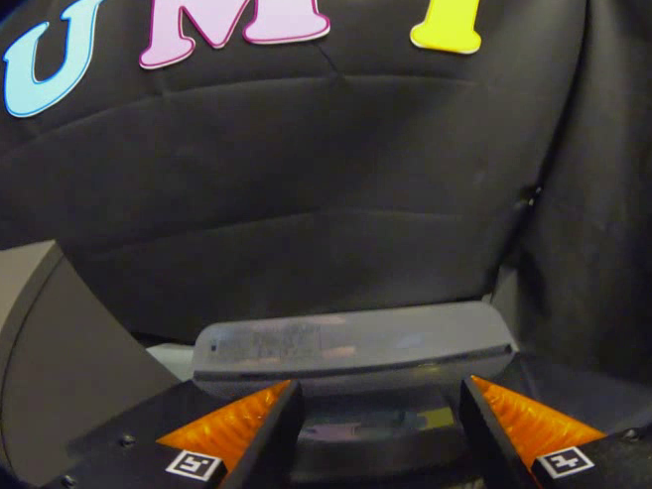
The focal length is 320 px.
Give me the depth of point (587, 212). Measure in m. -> ~0.586 m.
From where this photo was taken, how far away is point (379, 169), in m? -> ~0.691 m.
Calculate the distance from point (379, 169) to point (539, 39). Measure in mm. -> ~541 mm.
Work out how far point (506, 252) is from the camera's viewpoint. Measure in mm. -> ~930 mm.
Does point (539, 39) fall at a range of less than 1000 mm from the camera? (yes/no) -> Yes.
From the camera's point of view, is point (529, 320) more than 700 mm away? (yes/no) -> Yes.
